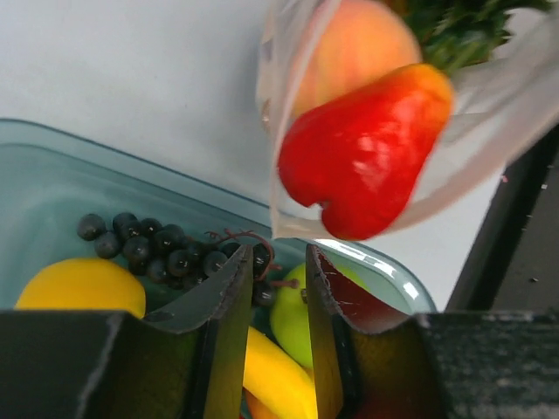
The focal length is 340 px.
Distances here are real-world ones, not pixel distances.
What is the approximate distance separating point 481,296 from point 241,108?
0.916ft

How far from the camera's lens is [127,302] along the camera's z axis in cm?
21.4

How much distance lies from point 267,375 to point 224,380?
0.15 m

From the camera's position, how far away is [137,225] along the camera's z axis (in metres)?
0.24

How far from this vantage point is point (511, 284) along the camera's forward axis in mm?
312

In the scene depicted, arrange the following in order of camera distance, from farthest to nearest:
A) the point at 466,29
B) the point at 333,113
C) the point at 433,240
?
the point at 433,240 → the point at 466,29 → the point at 333,113

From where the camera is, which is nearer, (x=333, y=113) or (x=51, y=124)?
(x=333, y=113)

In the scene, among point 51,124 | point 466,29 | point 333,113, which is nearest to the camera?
point 333,113

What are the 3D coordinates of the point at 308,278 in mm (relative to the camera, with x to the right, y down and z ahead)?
(9, 24, 117)

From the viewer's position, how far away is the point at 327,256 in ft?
0.80

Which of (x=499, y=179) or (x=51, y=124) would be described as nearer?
(x=51, y=124)

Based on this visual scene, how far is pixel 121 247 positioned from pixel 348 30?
196mm

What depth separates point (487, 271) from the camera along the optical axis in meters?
0.32

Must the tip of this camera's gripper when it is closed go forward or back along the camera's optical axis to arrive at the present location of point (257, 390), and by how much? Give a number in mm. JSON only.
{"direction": "forward", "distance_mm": 53}

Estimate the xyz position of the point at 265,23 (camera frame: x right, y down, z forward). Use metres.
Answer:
(-0.013, -0.154, 0.280)

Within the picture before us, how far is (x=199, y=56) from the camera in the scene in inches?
10.85

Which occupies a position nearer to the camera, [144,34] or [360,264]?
[360,264]

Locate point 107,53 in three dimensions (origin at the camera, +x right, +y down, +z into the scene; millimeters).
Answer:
(-138, -122, 267)

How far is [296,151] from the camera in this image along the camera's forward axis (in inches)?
5.77

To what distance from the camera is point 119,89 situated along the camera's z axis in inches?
10.56

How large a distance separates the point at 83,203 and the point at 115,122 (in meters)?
0.07

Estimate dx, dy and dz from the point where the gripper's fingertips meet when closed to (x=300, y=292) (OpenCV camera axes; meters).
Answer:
(0.015, 0.040, 0.082)

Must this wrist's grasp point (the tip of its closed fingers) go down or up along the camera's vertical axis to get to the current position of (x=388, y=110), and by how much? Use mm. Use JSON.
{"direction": "up", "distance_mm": 57}

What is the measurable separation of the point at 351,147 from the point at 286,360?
0.480 feet

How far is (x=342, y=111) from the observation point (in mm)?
141

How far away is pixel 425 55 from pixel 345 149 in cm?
12.1

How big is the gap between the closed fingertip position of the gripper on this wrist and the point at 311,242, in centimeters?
10.2
